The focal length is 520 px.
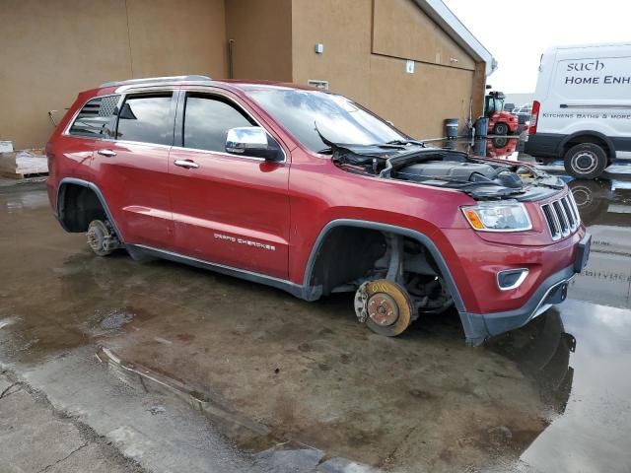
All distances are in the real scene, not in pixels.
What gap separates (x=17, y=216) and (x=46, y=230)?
1088 mm

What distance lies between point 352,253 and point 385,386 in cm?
114

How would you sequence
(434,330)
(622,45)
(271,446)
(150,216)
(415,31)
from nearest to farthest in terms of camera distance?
(271,446)
(434,330)
(150,216)
(622,45)
(415,31)

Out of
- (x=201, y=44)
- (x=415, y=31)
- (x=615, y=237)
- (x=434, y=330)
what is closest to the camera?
(x=434, y=330)

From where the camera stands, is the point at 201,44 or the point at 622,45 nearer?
the point at 622,45

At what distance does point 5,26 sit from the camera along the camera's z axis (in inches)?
416

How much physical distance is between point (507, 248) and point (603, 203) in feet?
21.4

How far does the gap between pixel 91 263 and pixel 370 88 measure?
1225 cm

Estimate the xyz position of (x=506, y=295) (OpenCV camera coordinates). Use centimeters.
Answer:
(113, 35, 306)

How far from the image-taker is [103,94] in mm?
5059

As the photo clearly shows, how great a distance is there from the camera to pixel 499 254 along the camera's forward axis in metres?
3.02

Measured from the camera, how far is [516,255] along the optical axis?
3039 mm

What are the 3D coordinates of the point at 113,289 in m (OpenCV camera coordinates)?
(-1.77, 0.46, 4.54)

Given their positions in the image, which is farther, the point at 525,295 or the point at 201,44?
the point at 201,44

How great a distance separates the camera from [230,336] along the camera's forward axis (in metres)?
3.63

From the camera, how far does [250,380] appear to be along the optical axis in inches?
121

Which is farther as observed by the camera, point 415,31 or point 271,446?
point 415,31

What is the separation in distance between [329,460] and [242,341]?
134 centimetres

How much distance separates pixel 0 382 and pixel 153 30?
11.5m

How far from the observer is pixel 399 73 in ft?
56.5

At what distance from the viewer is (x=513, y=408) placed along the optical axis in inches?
111

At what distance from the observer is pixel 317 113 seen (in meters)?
4.22

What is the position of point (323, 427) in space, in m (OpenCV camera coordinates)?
(0.04, 0.97, 2.64)
